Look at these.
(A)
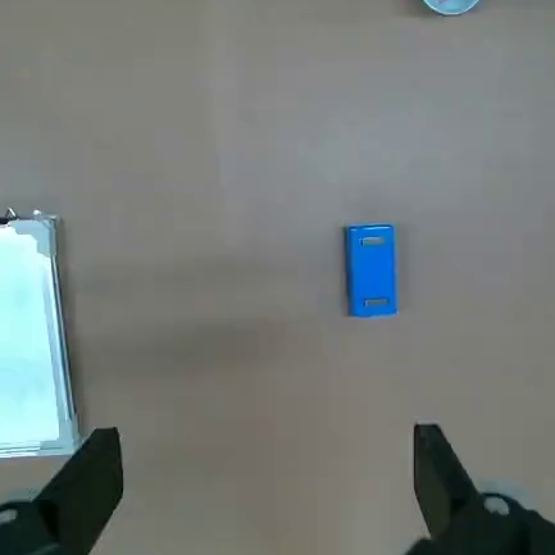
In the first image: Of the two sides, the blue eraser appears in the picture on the right.
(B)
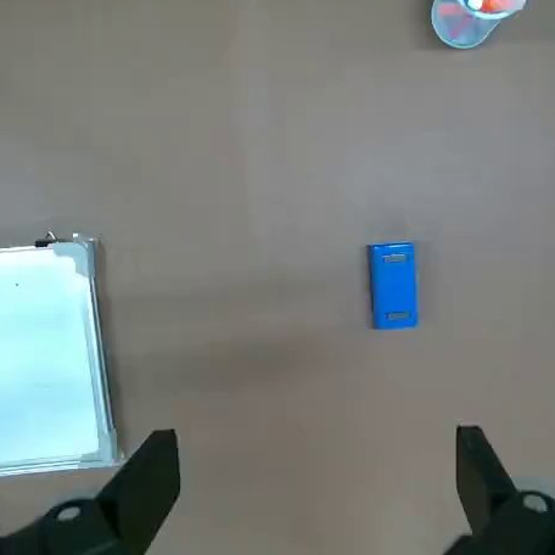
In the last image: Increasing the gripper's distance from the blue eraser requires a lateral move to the left.
